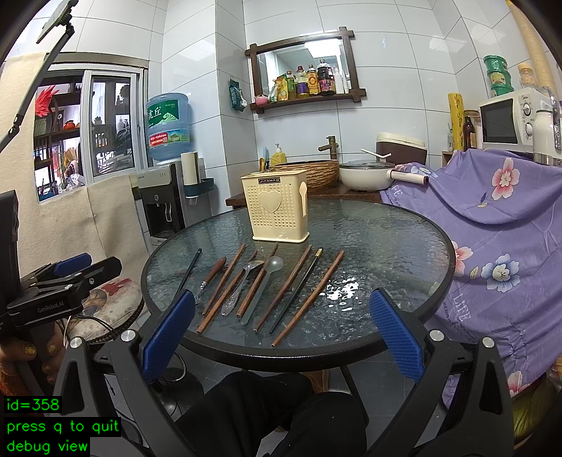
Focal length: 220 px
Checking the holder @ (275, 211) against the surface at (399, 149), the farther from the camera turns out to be the surface at (399, 149).
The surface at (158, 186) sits 101.4 cm from the camera.
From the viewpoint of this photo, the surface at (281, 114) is 134.6 cm away.
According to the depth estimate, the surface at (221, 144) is 113.0 cm from the camera.
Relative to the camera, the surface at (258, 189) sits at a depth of 48.1 cm.
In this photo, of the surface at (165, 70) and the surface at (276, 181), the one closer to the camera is the surface at (276, 181).
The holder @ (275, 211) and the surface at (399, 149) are 87.6 cm apart.
